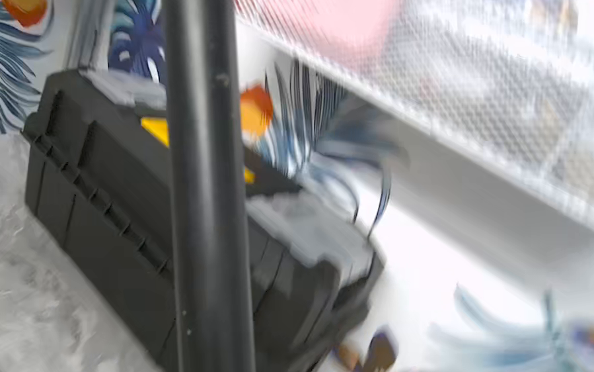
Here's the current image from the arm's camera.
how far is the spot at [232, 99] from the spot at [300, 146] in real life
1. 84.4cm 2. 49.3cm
2.

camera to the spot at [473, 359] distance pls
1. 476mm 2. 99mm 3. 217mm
1.

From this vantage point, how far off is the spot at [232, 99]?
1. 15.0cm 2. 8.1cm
2.

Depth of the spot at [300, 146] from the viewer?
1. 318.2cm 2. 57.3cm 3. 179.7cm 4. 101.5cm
2.

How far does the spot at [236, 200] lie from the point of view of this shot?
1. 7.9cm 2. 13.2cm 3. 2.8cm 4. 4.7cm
1.

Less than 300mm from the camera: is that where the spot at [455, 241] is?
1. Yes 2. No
2.

